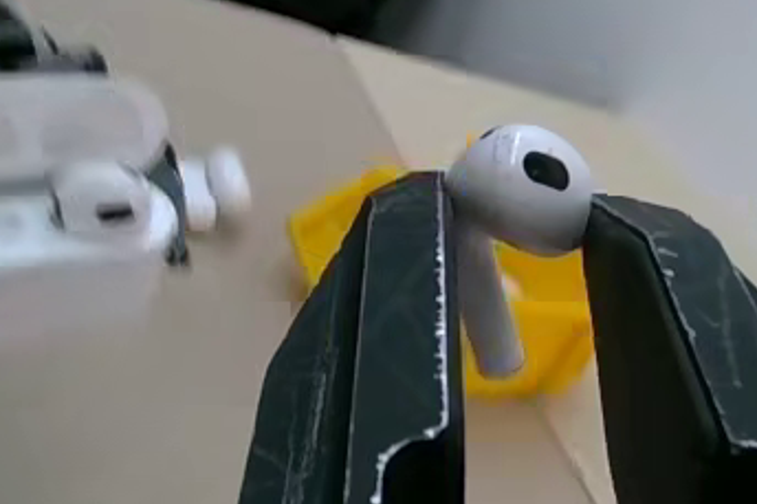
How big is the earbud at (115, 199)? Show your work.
Actual span ≈ 1.7 cm
Edges: (53, 199), (150, 199)
Span in pixels = 150 - 53 = 97 px
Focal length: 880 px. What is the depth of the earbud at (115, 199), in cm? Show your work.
Depth = focal length · actual span / span in pixels = 880 · 1.7 / 97 = 15.4 cm
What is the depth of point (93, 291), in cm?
16.3
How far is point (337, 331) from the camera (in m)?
0.067
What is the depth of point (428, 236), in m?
0.079
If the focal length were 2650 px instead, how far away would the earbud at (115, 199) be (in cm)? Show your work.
Depth = focal length · actual span / span in pixels = 2650 · 1.7 / 97 = 46.4 cm
